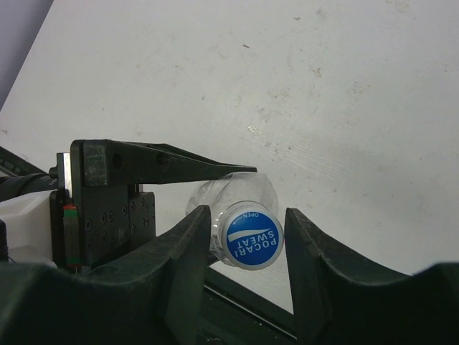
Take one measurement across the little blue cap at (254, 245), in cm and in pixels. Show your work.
Real span ≈ 3.0 cm
Edges: (241, 206), (262, 268)
Span in pixels = √((262 - 241)² + (268 - 206)²) = 65 px
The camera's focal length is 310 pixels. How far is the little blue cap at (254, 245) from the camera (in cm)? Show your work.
Depth = focal length × real span / span in pixels = 310 × 3.0 / 65 = 14.3 cm
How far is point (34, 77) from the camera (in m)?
0.58
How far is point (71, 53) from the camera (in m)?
0.57
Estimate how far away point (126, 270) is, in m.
0.07
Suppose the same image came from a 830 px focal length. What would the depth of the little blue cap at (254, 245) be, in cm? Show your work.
Depth = focal length × real span / span in pixels = 830 × 3.0 / 65 = 38.3 cm
